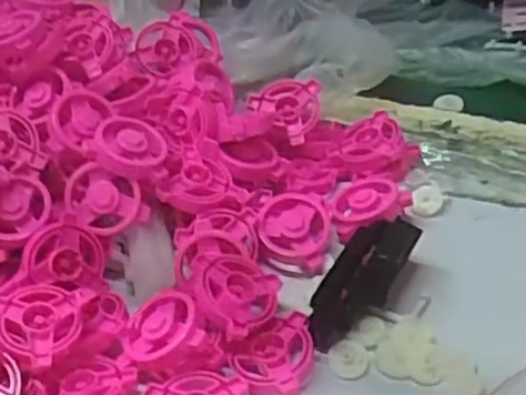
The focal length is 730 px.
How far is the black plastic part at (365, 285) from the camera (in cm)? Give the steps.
Edge pixels: (401, 218), (316, 348)
Physical size ≈ 9.4 cm
Apparent size = √((401 − 316)² + (348 − 218)²) = 155 px
Distance = focal length × physical size ÷ apparent size = 730 × 9.4 ÷ 155 = 44.3 cm
